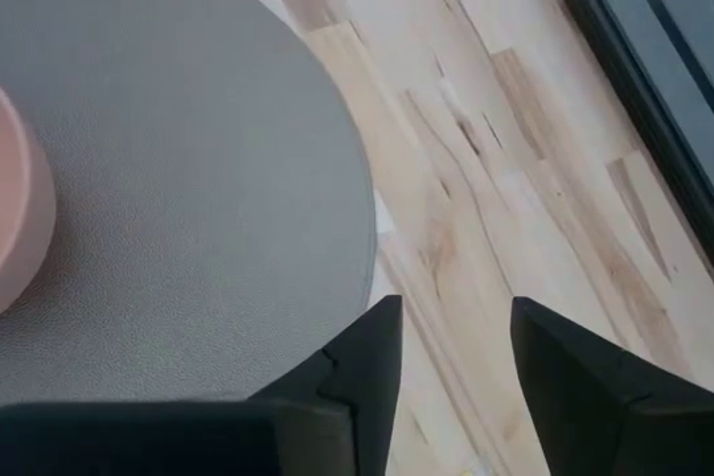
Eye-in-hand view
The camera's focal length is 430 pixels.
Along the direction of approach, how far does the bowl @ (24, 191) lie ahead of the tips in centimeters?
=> 6.1 centimetres
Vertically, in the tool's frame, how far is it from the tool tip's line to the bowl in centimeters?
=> 1.7 centimetres up
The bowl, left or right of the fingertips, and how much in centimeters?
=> 15.9 centimetres to the left
